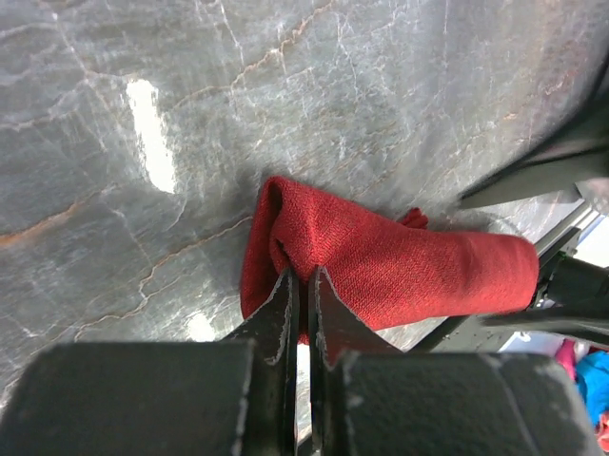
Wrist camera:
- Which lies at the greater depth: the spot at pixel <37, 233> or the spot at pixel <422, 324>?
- The spot at pixel <422, 324>
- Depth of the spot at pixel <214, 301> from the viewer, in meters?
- ~0.153 m
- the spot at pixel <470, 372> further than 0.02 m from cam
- Yes
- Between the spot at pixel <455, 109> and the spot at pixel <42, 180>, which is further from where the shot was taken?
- The spot at pixel <455, 109>
